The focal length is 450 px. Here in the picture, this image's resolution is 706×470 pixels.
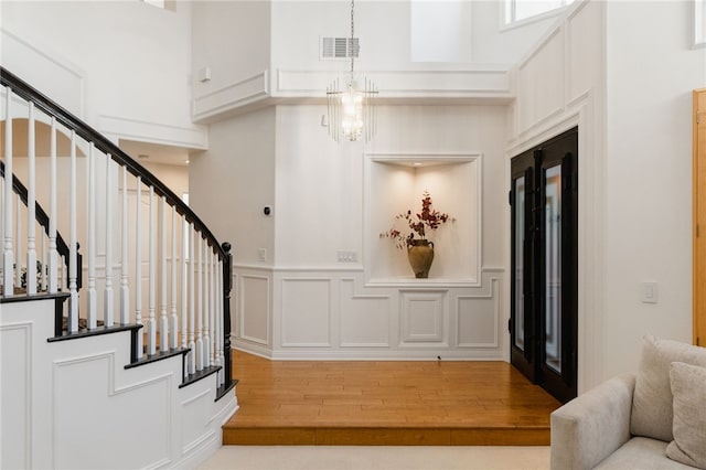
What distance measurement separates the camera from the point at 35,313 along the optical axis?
82.2 inches

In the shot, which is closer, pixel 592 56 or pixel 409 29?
pixel 592 56

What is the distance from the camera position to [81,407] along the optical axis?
7.45 ft

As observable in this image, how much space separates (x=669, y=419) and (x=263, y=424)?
251 cm

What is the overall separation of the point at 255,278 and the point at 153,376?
2.76 metres

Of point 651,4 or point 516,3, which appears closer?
point 651,4

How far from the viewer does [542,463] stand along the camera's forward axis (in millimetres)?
3039

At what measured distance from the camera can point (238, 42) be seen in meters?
5.38

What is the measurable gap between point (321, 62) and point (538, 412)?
405 cm

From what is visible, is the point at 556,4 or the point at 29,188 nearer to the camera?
the point at 29,188

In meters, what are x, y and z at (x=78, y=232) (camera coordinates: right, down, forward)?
(-3.15, -0.03, 5.21)

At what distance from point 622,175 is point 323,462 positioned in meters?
2.79

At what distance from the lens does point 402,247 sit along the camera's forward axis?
5484 mm

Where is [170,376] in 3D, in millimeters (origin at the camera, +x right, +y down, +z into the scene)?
(-1106, 858, 2752)

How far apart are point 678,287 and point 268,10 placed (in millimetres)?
4652

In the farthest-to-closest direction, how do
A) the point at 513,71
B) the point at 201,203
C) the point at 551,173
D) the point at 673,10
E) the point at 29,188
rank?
1. the point at 201,203
2. the point at 513,71
3. the point at 551,173
4. the point at 673,10
5. the point at 29,188

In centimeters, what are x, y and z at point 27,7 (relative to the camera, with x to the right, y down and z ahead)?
(-335, -234, 467)

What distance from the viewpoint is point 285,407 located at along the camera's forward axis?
3648 millimetres

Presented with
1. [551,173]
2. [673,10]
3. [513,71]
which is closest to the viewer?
[673,10]

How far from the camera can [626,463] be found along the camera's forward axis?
6.81 feet

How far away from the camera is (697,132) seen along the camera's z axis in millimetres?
2830

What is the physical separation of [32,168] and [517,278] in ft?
14.1

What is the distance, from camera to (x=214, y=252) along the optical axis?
346 centimetres
